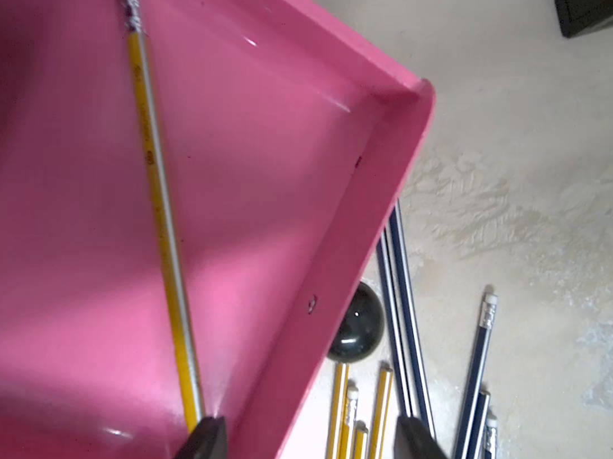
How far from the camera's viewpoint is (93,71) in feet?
0.447

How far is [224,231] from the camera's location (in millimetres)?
158

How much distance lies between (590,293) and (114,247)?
273 millimetres

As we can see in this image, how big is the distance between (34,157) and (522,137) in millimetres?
246

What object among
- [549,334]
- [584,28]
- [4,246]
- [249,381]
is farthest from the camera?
[549,334]

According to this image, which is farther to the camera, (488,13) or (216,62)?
(488,13)

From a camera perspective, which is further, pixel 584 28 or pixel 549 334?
pixel 549 334

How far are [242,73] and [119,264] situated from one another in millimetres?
85

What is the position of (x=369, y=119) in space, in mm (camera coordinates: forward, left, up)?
(167, -28, 46)

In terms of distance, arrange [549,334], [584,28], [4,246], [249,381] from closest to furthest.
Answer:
1. [4,246]
2. [249,381]
3. [584,28]
4. [549,334]

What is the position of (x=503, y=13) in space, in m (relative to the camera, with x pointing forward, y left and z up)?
(0.219, -0.118, 0.121)

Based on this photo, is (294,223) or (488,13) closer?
(294,223)

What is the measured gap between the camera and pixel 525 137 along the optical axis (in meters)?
0.226

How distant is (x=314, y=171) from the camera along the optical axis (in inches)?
6.53

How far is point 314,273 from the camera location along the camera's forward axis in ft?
0.536

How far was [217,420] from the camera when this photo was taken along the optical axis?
9.6 centimetres

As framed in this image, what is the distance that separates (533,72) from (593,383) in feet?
0.627

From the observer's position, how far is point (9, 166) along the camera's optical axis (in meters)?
0.131

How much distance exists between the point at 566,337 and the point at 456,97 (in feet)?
0.524

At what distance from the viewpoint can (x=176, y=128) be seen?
0.149 metres

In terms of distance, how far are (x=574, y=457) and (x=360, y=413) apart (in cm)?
15.0

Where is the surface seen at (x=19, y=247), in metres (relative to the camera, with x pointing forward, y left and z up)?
(0.135, 0.100, -0.006)

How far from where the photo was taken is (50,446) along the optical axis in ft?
0.440
